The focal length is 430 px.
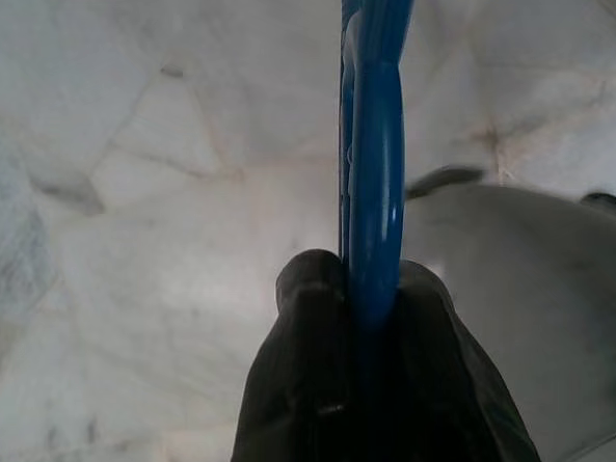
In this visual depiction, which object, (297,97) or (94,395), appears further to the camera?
(94,395)

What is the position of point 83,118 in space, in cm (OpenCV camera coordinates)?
(-33.7, -16.8, 63.9)

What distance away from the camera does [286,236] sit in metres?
0.64

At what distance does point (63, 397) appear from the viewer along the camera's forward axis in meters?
0.73

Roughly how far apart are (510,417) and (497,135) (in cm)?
58.8

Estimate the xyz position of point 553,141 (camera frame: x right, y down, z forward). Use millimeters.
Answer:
(338, -123, 570)

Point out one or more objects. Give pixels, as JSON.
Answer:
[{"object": "blue hanger", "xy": [373, 137]}]

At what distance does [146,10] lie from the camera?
0.60m

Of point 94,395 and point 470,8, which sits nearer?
point 470,8

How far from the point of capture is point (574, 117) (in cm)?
56.1

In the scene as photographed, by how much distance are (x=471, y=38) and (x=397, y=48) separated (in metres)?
0.58

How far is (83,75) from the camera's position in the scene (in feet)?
2.06

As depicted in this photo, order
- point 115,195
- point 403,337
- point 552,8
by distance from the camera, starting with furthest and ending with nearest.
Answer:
point 115,195
point 552,8
point 403,337

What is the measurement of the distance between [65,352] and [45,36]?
499 mm

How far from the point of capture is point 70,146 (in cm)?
65.1

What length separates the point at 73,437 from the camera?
74.9 cm

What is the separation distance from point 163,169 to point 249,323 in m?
0.27

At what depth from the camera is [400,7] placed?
0.208 feet
